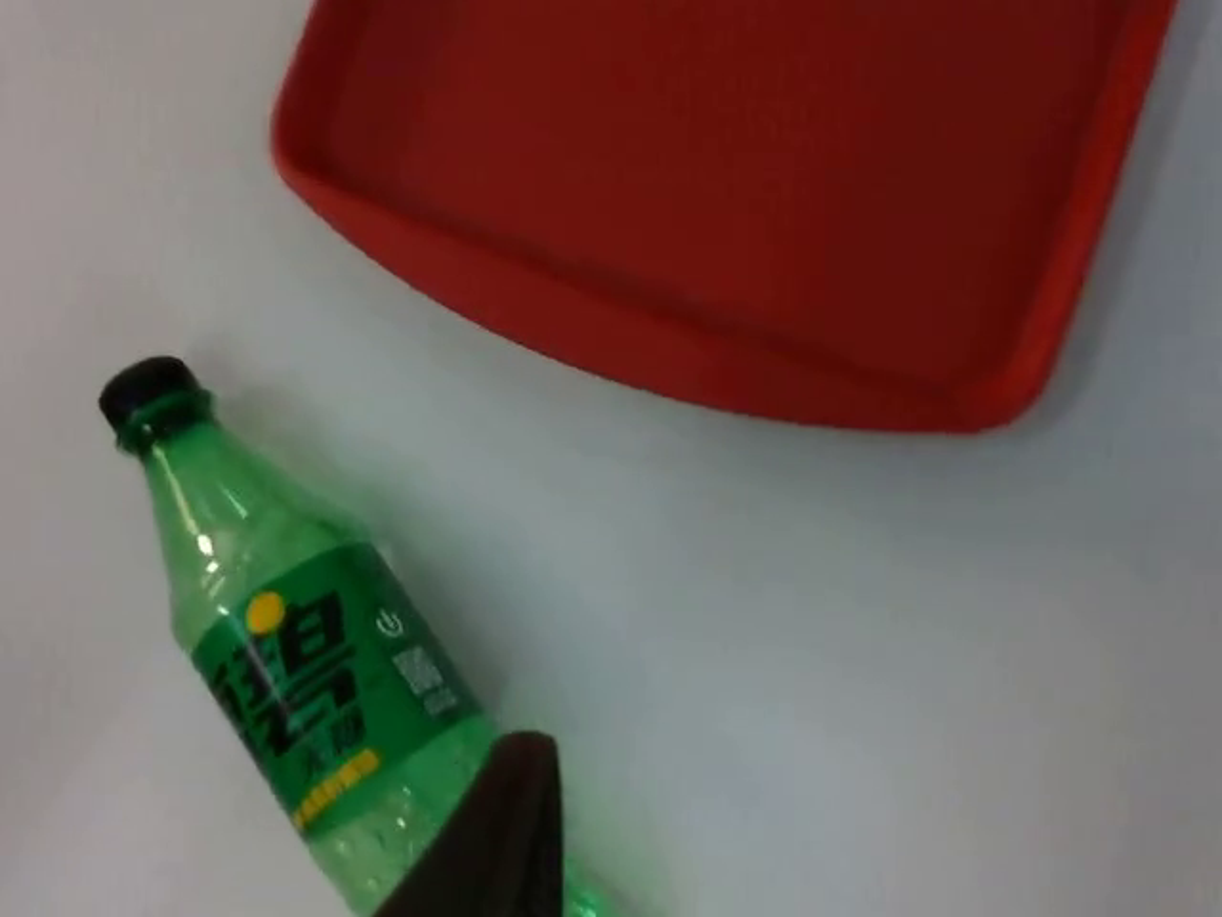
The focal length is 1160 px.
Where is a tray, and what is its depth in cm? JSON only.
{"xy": [726, 193], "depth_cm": 36.7}
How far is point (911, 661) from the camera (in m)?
0.342
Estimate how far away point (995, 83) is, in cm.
35.8
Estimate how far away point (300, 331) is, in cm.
38.9
